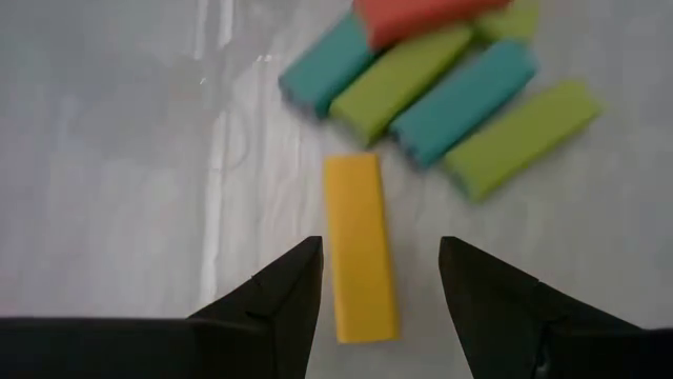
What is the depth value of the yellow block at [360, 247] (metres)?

0.132m

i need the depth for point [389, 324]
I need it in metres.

0.125m

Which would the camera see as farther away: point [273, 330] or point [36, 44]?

point [36, 44]

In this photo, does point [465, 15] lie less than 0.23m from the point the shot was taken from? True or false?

true

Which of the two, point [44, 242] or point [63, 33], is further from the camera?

point [63, 33]

